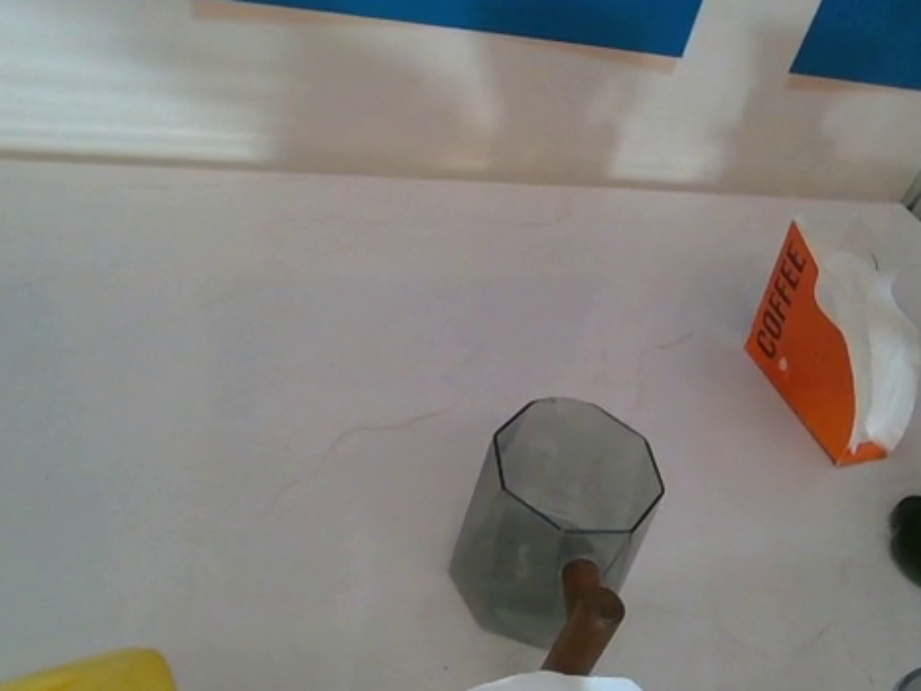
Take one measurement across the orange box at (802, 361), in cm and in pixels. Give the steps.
True size ≈ 14.6 cm
Edge pixels: (771, 276), (840, 465)
Size in pixels = √((840 − 771)² + (465 − 276)²) = 201 px
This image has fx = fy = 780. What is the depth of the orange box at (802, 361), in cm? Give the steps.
Depth = focal length × true size ÷ size in pixels = 780 × 14.6 ÷ 201 = 56.7 cm
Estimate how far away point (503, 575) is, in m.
0.366
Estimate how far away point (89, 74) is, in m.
0.560
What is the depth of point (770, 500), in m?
0.515
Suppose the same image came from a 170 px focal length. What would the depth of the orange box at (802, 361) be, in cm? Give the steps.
Depth = focal length × true size ÷ size in pixels = 170 × 14.6 ÷ 201 = 12.3 cm
